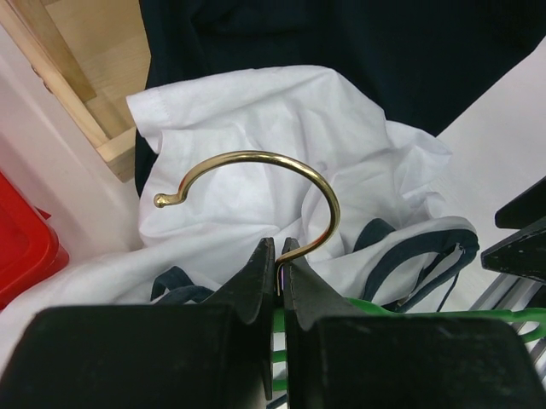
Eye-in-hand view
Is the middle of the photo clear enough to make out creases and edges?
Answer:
Yes, the middle of the photo is clear enough to show creases and edges.
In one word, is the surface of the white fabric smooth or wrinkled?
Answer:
Wrinkled
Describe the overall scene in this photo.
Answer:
A brass-coloured curved hook rises in front of crumpled white fabric with dark trim, with black gripper parts at the bottom. Dark fabric and a wooden item lie behind it, a red plastic object is at the left edge, and something green is at the lower right.
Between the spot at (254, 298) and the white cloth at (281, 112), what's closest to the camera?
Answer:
spot at (254, 298)
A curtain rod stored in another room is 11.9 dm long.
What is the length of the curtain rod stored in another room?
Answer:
The curtain rod is 11.9 dm long.
